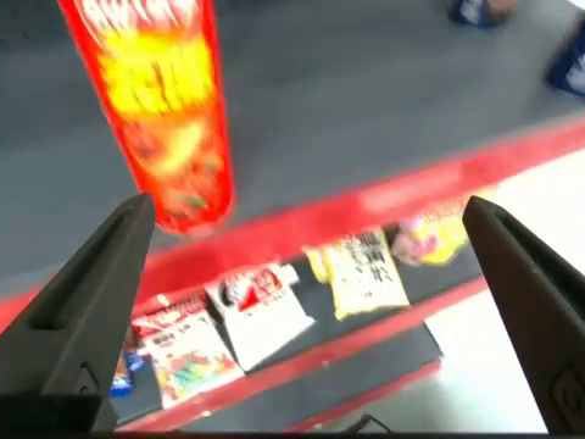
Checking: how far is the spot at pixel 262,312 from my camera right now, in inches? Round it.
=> Approximately 26 inches.
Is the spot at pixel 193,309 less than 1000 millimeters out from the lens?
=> Yes.
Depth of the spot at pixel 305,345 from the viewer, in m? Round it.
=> Approximately 0.66 meters.
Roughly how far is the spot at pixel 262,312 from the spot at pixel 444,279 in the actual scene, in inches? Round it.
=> Approximately 14 inches.
